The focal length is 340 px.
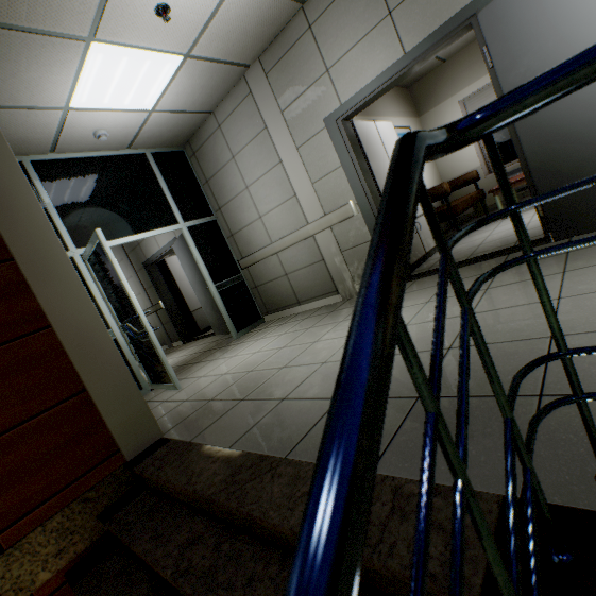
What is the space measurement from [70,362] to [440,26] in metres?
4.12

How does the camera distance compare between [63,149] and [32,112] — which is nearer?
[32,112]

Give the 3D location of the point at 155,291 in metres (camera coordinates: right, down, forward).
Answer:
(-3.49, -0.16, 8.41)

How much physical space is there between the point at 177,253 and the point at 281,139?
3.41 meters

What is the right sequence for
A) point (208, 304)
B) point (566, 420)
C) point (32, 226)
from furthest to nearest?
point (208, 304) → point (32, 226) → point (566, 420)

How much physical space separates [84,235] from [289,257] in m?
2.76

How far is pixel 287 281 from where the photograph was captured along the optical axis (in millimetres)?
5449

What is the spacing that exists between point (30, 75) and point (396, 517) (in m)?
4.33

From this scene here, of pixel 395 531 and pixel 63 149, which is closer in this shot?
pixel 395 531

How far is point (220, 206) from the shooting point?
578 centimetres

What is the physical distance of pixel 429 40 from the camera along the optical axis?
3.12 meters

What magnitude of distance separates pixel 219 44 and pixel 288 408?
3.90 meters

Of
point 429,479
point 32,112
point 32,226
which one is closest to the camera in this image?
point 429,479

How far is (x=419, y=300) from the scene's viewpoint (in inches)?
126

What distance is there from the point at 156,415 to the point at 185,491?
5.63 feet

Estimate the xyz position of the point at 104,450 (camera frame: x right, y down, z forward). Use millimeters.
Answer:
(-1363, 1080, 2420)

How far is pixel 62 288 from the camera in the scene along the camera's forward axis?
7.98 feet

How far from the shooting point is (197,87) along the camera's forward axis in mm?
4328

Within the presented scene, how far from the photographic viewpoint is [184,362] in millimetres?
5664

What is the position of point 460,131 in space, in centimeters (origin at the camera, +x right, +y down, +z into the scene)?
(36, -37, 74)

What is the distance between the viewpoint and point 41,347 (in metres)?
2.31

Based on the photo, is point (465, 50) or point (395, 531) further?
point (465, 50)

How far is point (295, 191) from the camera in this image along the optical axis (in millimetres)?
4675
